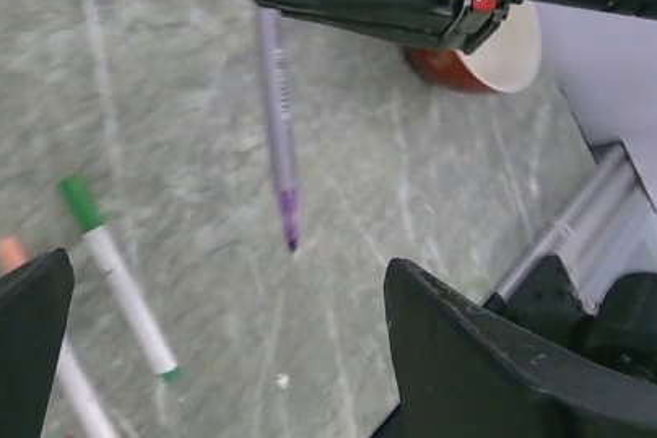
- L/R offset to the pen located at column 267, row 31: 10 mm to the right
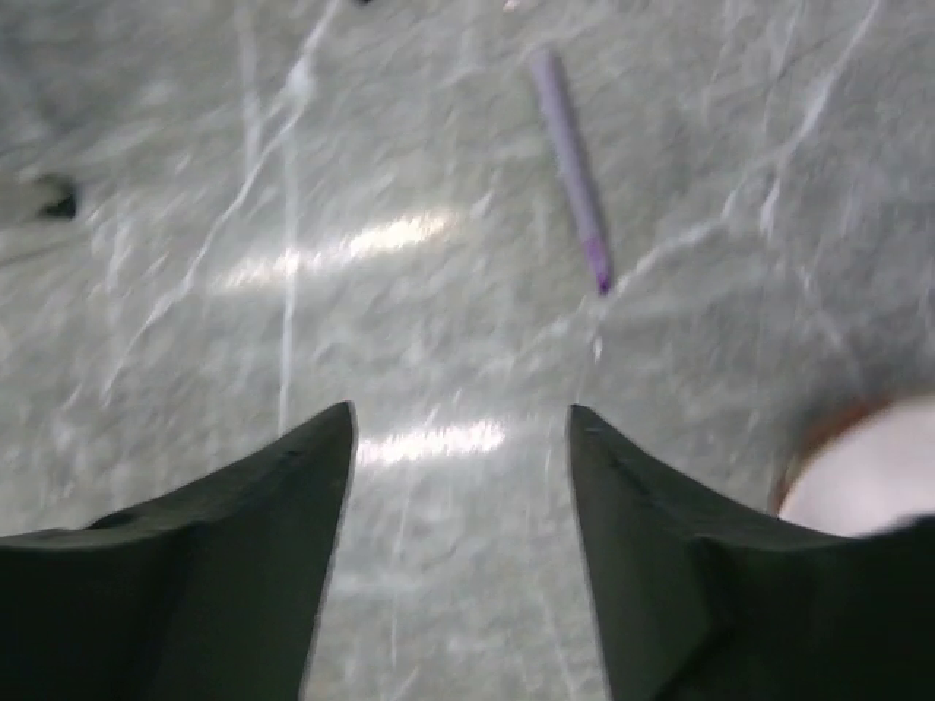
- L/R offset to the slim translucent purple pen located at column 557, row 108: 38 mm to the right
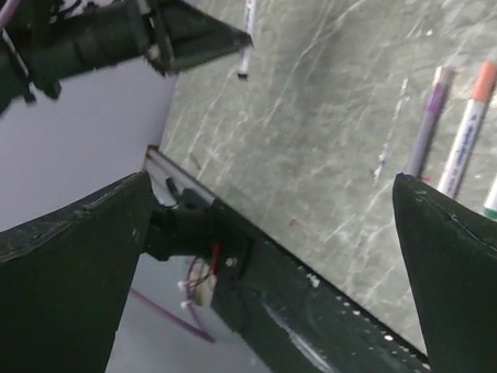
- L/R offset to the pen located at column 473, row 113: 150 mm to the right
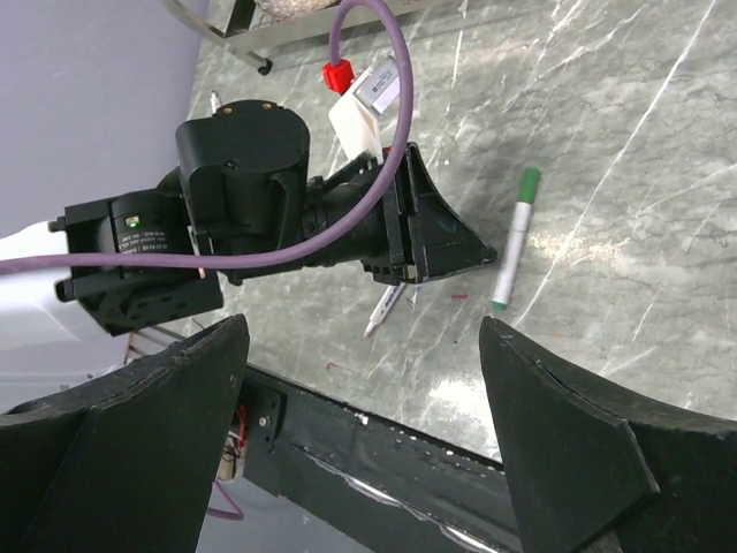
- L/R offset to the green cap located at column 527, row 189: 131 mm to the right
